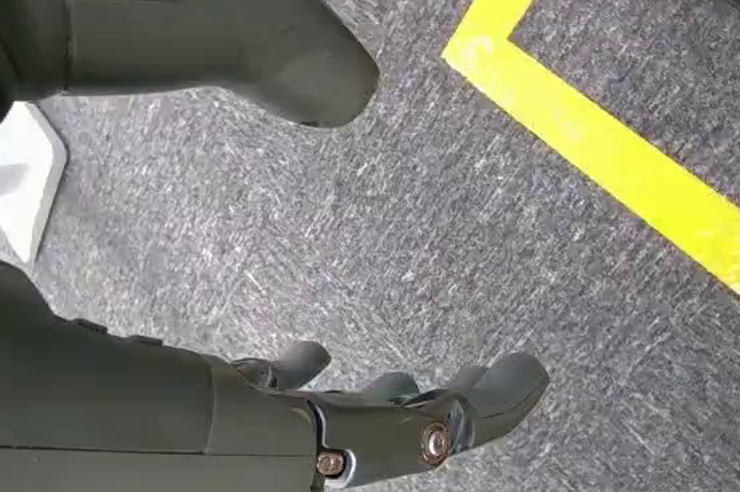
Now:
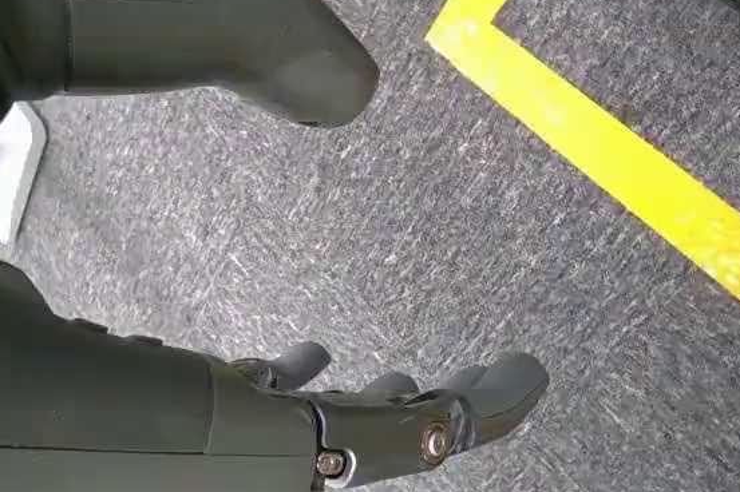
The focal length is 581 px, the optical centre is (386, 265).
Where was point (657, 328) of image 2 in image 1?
[682, 346]
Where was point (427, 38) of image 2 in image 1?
[443, 54]
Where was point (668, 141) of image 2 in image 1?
[690, 155]
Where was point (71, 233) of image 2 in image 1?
[90, 251]
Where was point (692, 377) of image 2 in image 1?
[719, 397]
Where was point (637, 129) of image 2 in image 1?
[658, 143]
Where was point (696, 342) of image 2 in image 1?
[723, 361]
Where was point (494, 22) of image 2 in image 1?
[510, 38]
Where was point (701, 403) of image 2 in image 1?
[730, 424]
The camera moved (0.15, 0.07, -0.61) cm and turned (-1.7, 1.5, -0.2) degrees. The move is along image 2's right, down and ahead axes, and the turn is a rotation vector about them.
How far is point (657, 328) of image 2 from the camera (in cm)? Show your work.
Same point in image 1: (682, 346)
Lens distortion: small
Corrected for the turn = (682, 346) rotated by (1.7, -1.5, 0.2) degrees = (662, 329)
Parallax in x = 662 - 657 = 5 px, too small to triangulate
Depth by eye ≈ 58.1 cm
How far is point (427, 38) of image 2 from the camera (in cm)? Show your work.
Same point in image 1: (443, 54)
Lens distortion: small
Corrected for the turn = (443, 54) rotated by (1.7, -1.5, 0.2) degrees = (429, 35)
Parallax in y = 35 - 38 = -3 px, too small to triangulate
Depth by eye ≈ 66.9 cm
